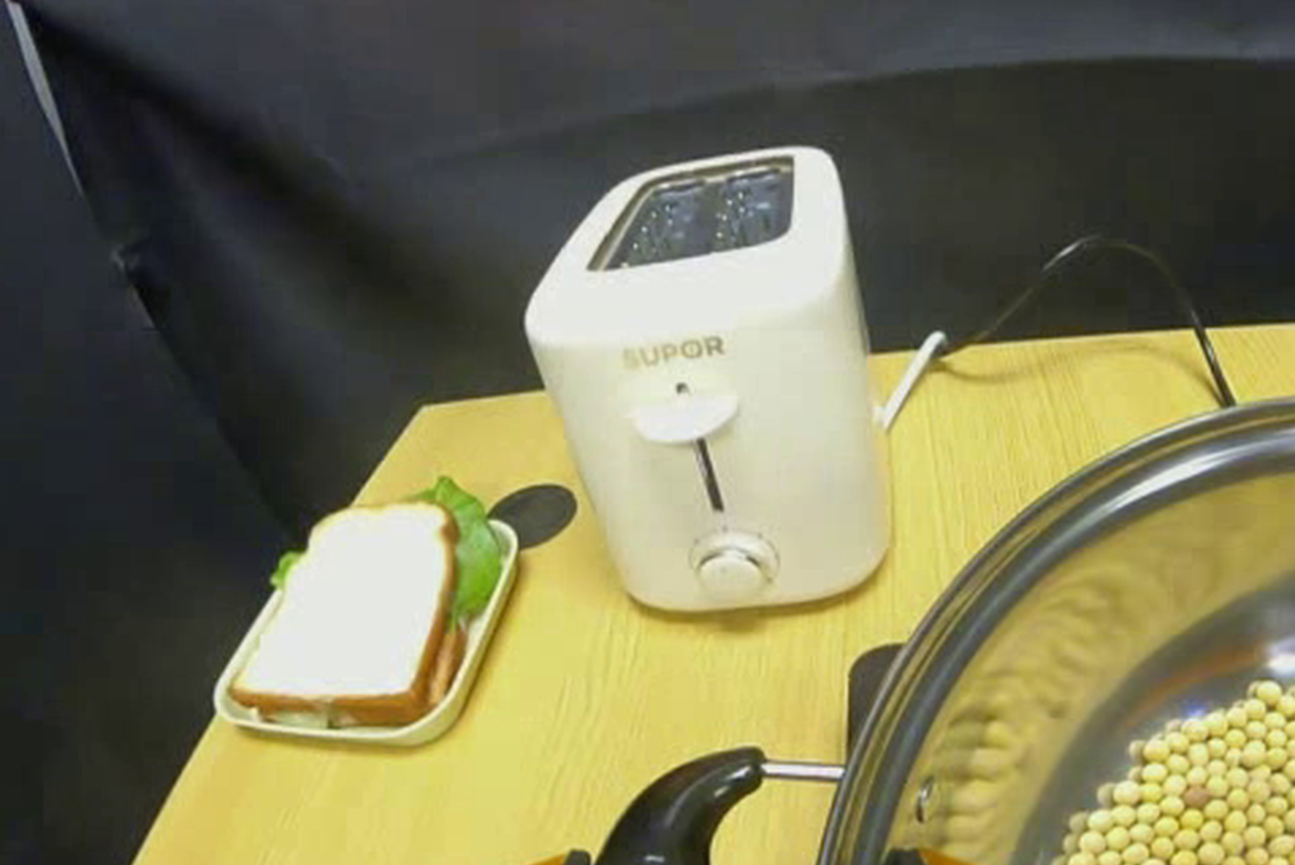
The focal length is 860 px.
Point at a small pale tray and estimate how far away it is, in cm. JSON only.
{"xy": [293, 730], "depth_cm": 29.9}
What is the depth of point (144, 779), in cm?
49.6
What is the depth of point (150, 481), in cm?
52.0
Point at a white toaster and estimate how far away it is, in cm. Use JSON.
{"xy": [689, 310], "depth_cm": 26.5}
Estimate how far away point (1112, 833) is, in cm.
18.5
